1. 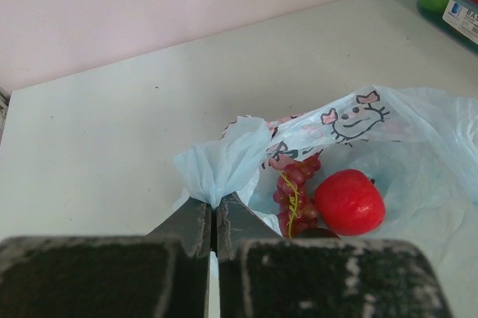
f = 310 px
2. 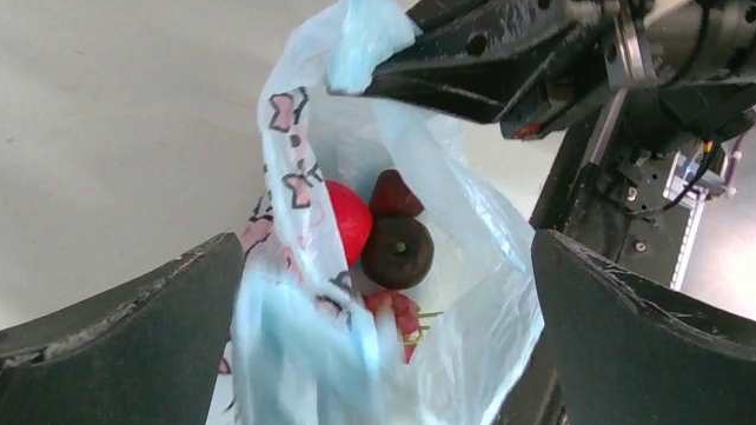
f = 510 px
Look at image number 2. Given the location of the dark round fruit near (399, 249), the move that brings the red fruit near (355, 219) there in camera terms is 4cm right, 3cm down and 1cm forward.
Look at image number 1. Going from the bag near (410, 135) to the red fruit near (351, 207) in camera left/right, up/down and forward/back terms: 3cm left, 8cm down and 5cm forward.
